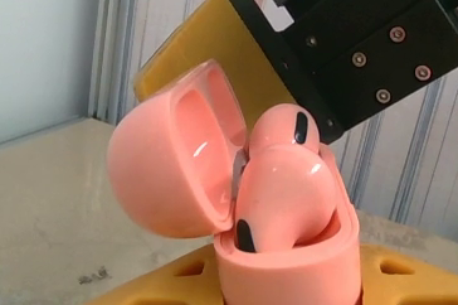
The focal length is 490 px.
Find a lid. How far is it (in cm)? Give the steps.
Position in the image: (175, 146)
Edges: (152, 95), (216, 232)
Size in pixels = sqrt((216 - 152)**2 + (232 - 95)**2) = 151 px
Physical size ~ 2.2 cm
Distance from the camera = focal length * physical size / size in pixels = 490 * 2.2 / 151 = 7.1 cm
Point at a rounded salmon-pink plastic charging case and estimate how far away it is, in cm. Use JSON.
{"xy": [292, 301], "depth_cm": 6.3}
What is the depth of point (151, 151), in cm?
6.7
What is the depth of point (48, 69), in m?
0.841
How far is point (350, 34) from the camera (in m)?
0.167
